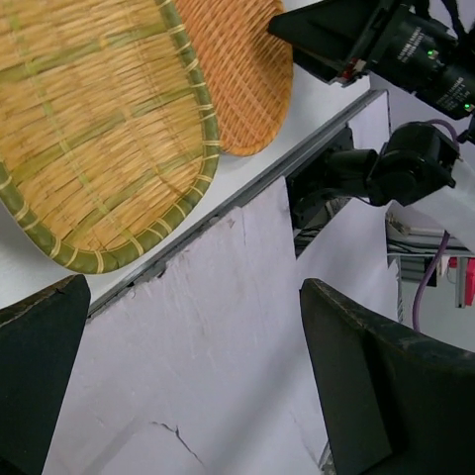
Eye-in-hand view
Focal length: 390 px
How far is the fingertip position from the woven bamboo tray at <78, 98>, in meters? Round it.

0.14 meters

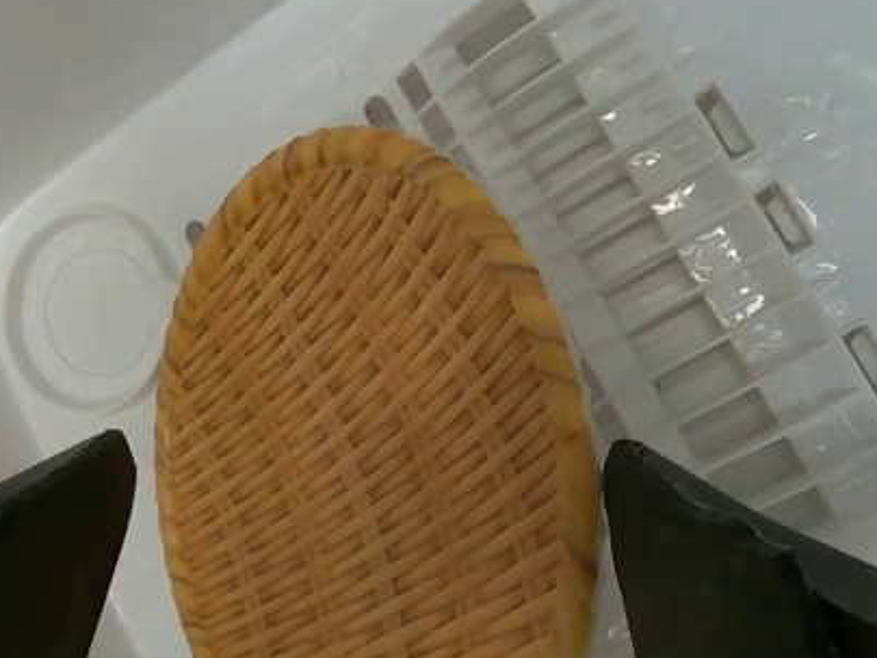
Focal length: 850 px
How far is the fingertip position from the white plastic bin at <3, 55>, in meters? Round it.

0.16 meters

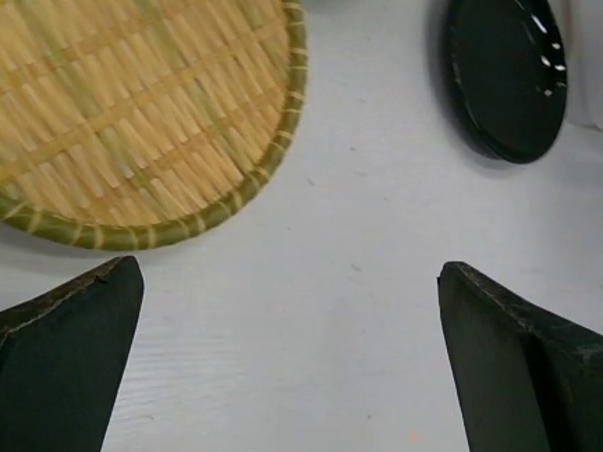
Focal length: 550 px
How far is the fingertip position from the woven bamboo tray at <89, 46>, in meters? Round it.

0.13 meters

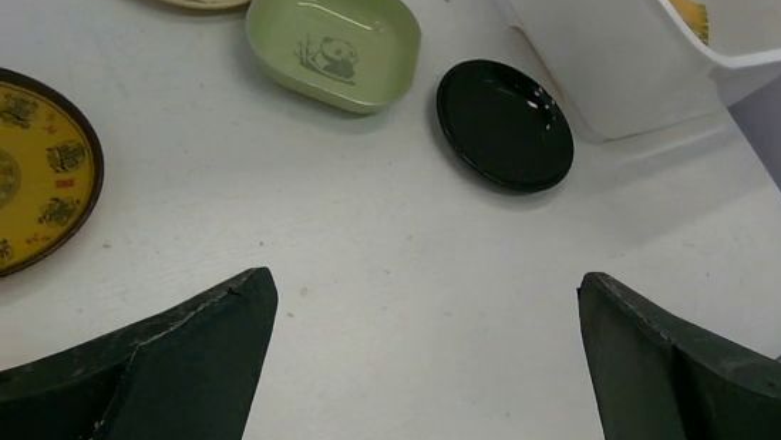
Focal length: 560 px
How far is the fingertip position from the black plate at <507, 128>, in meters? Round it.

0.41 meters

